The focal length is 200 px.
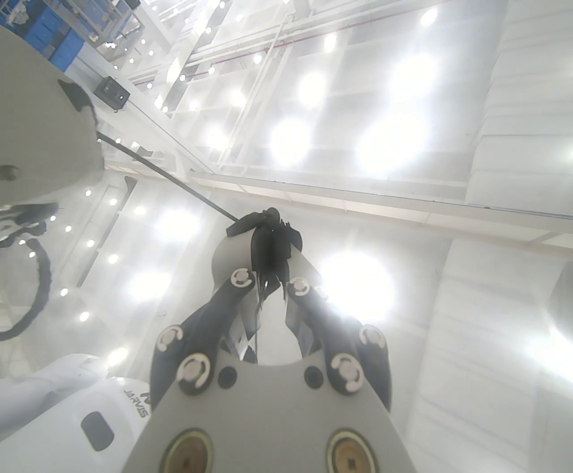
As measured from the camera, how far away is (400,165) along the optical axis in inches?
101.49

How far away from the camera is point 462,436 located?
1444 millimetres

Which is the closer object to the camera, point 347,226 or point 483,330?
point 483,330

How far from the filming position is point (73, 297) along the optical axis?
4927 millimetres

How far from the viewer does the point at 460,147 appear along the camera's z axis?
2428 millimetres

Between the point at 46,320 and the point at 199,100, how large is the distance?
6539 millimetres

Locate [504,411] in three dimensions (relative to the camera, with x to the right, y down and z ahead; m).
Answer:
(1.600, 1.230, 1.392)

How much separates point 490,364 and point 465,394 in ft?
0.96

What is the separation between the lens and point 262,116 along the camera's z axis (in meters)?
4.01

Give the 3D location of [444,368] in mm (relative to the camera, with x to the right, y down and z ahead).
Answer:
(1371, 1080, 1619)

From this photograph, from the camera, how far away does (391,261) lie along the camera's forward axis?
8.242ft

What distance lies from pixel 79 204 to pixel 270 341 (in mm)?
5943

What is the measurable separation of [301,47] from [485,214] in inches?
190.90

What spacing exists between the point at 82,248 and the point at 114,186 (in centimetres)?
177.2

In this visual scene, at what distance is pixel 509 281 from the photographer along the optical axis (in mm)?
1625

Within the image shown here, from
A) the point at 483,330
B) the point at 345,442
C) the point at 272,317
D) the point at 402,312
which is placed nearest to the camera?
the point at 345,442

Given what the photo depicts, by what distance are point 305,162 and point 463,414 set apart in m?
3.26

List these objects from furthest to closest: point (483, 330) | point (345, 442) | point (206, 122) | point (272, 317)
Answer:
point (206, 122) > point (272, 317) > point (483, 330) > point (345, 442)

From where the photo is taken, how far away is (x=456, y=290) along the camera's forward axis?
1791 millimetres

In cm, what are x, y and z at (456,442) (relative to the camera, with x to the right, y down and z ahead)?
(131.3, 150.4, 144.9)

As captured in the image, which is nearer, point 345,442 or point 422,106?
point 345,442

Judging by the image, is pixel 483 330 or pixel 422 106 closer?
pixel 483 330

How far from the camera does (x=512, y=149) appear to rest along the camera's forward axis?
1.72 m
